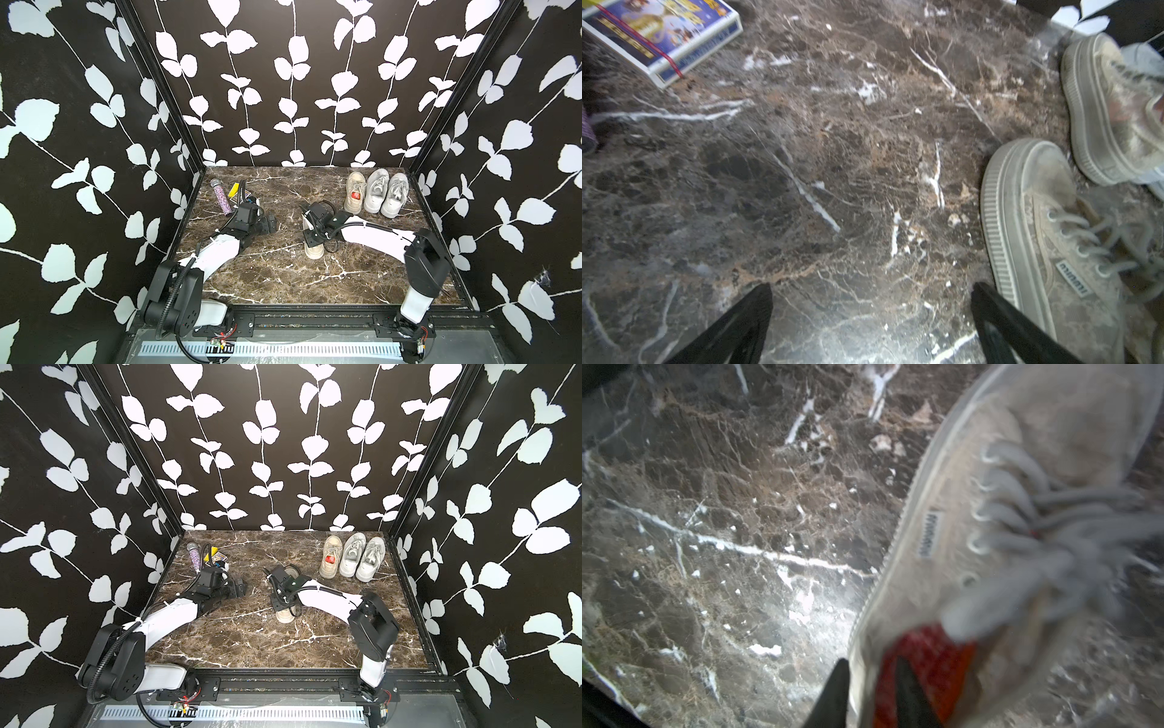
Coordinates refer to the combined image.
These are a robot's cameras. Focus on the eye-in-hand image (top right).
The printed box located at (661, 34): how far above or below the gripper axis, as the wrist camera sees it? It's 109 mm up.
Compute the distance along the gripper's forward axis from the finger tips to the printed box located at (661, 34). Something like 125 mm.
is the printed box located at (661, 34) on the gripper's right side nope
